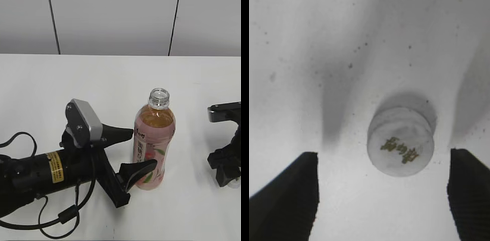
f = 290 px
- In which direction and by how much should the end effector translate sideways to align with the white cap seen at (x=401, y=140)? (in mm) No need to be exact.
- 7 millimeters right
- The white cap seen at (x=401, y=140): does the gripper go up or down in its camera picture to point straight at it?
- up
